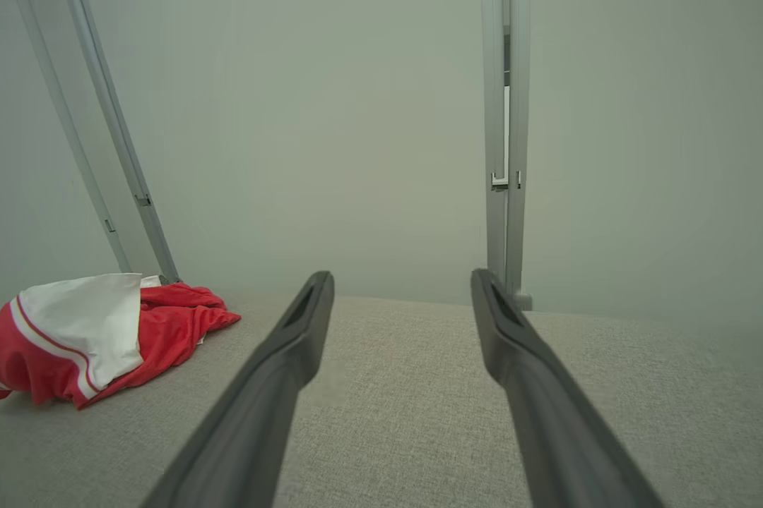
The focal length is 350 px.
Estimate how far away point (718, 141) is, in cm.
53.0
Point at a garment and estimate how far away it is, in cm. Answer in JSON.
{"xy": [90, 334], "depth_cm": 36.9}
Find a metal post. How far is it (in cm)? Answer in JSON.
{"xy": [83, 22], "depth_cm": 78.0}
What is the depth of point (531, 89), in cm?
59.5
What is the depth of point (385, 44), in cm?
63.6
